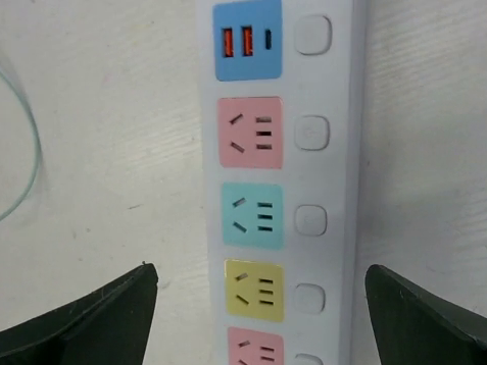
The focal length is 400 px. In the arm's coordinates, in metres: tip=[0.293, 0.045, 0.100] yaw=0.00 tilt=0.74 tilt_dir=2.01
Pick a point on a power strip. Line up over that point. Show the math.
Power strip: pixel (282, 39)
Where the gripper would land: (301, 241)
Gap right in the image ≈ -0.008 m
Gap up in the image ≈ 0.092 m
Image right, in the arm's axes = (cos(yaw), sin(yaw)) = (cos(0.00), sin(0.00)) = (1.000, 0.000)
Image up, in the arm's axes = (-sin(yaw), cos(yaw)) = (0.000, 1.000)
Move = gap right × image right + gap up × image up = -0.008 × (1.000, 0.000) + 0.092 × (0.000, 1.000) = (-0.008, 0.092) m
New position = tip + move = (0.293, 0.045) + (-0.008, 0.092) = (0.285, 0.137) m
Length of the move = √((-0.008)² + 0.092²) = 0.092 m
Lined up before the move (within 0.02 m)? 0.092 ≥ 0.02, so no
